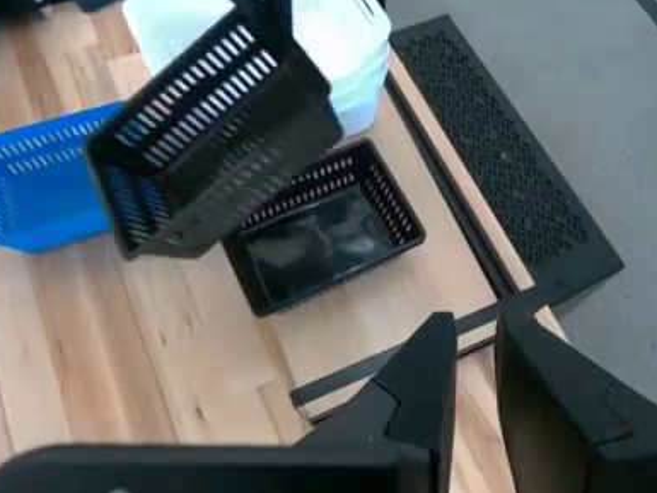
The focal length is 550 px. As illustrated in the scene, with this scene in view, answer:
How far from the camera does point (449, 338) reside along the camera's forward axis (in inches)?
3.35

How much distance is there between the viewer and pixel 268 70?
0.387m

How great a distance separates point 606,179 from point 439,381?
1.693m

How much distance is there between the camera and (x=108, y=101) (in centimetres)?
65.8

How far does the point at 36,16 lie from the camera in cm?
70.8

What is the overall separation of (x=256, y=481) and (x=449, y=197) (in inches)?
22.19

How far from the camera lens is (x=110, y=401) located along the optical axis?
0.530 metres

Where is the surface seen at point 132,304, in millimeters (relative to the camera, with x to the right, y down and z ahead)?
(-183, 55, 564)

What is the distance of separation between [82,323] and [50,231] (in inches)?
3.54

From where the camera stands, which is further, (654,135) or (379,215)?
(654,135)

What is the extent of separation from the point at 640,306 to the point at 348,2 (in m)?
1.263

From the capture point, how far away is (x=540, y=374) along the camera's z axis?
0.074 metres

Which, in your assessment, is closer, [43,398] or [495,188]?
[43,398]

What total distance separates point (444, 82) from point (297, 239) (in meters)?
0.595

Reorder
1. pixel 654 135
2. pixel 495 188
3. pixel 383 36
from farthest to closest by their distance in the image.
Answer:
pixel 654 135
pixel 495 188
pixel 383 36

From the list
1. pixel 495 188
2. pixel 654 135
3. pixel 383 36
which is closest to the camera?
pixel 383 36

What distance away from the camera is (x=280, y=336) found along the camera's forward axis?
54.2cm

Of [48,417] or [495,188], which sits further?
[495,188]

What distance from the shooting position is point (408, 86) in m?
0.642

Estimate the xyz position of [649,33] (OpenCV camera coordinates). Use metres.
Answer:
(1.124, -0.754, 1.764)

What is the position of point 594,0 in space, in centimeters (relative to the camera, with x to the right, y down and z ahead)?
(95.0, -88.5, 182.8)

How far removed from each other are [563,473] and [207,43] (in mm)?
361

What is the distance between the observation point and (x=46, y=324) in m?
0.561
